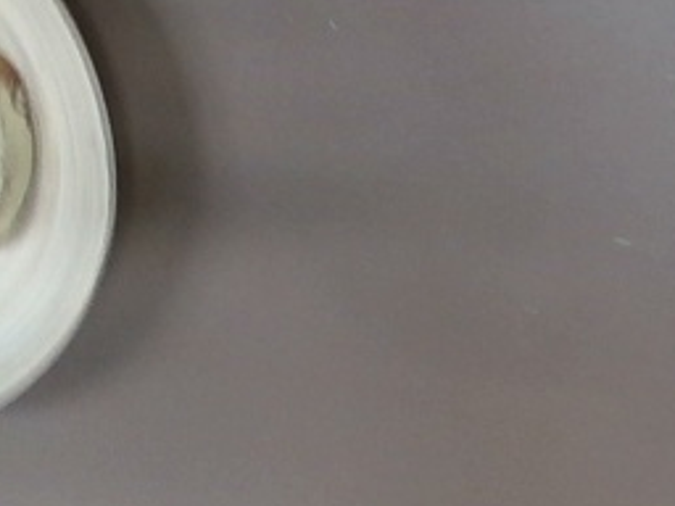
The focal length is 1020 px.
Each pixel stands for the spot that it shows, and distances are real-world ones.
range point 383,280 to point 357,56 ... 11.2cm.
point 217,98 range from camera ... 49.6cm.
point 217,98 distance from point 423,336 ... 15.5cm.
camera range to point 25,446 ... 58.7cm.
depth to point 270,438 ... 55.2cm.
